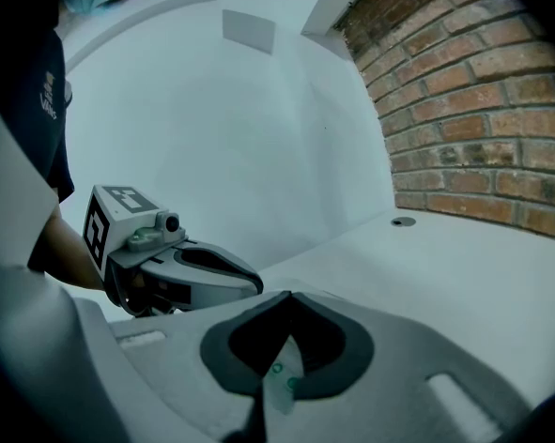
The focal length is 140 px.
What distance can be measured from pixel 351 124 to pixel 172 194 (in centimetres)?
61.0

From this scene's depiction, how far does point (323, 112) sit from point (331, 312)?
1.472ft

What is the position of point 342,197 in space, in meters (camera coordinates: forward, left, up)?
(0.384, -0.186, 0.070)

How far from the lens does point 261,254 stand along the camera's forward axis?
46.3cm

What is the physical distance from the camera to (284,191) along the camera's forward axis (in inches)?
16.86

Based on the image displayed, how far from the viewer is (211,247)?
0.173m

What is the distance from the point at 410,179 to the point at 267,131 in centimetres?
45.9

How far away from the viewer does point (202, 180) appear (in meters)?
0.419

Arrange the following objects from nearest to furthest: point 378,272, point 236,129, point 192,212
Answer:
1. point 378,272
2. point 236,129
3. point 192,212

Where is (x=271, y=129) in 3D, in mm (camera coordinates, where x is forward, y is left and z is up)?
(393, 20, 279)

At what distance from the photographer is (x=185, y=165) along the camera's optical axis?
1.347 ft

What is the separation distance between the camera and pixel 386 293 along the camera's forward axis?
0.157 m

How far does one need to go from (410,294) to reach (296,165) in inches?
15.96

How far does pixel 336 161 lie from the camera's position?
1.178 feet

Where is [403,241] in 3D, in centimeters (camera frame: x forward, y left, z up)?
(23.8, -26.7, -4.3)

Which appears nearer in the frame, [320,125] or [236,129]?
[320,125]

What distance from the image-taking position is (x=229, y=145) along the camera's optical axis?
1.298 ft

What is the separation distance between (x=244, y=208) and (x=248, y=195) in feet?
0.138

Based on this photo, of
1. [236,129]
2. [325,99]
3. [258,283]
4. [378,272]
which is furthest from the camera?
[236,129]

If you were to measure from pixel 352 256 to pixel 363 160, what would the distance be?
11.55 inches

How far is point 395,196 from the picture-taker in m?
0.387

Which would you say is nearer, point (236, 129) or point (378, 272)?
point (378, 272)

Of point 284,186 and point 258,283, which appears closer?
point 258,283
